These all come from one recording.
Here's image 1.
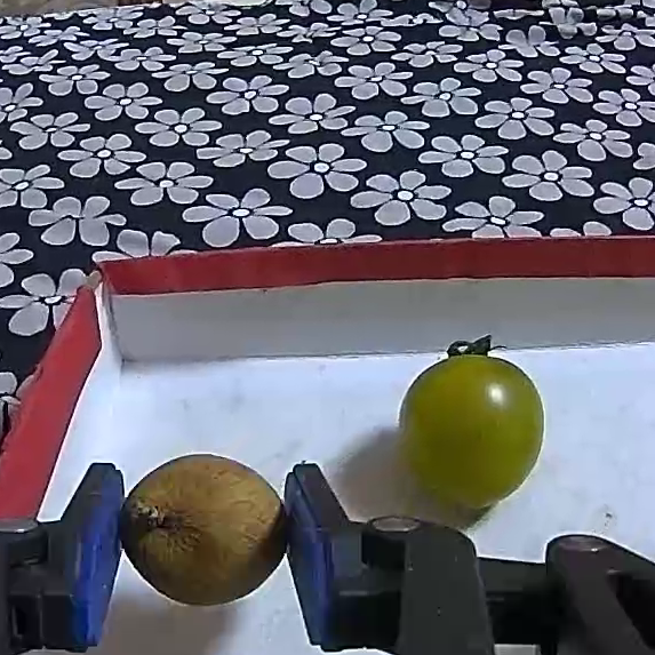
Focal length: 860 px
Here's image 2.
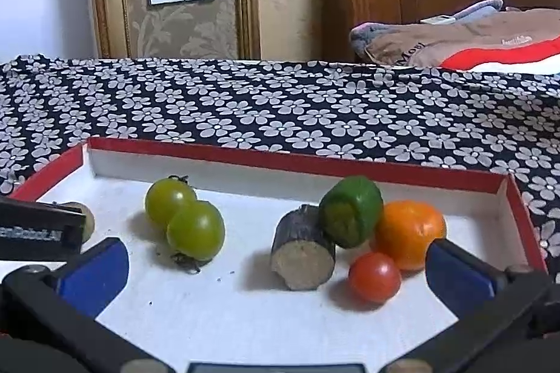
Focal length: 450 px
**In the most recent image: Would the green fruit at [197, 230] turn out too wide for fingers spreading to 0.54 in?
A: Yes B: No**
A

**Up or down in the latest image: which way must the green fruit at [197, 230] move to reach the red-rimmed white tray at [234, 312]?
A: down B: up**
A

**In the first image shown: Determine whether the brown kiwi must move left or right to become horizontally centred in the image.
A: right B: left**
A

